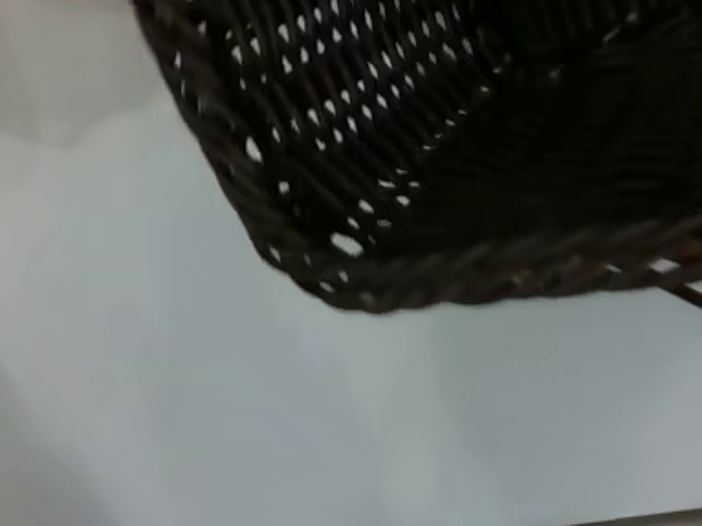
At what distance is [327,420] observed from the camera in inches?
18.47

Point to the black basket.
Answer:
[525, 79]

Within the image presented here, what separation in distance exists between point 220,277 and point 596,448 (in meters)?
0.165

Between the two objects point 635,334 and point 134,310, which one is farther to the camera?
point 134,310

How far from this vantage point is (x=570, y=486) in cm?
41.2

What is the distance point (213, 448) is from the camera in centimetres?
52.3

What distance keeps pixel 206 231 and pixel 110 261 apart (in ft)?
0.216

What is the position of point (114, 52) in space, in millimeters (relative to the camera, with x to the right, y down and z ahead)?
(-90, -81, 428)

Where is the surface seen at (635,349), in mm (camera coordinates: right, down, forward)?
(92, 28, 367)

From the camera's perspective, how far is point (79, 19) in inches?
16.96

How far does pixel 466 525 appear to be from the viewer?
455 millimetres

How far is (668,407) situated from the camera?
37.1 centimetres

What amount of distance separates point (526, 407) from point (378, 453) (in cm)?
8.2

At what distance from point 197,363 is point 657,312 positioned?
220mm

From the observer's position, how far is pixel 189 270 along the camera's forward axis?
46.8 cm

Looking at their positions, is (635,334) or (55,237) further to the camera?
(55,237)

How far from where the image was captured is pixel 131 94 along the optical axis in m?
0.435
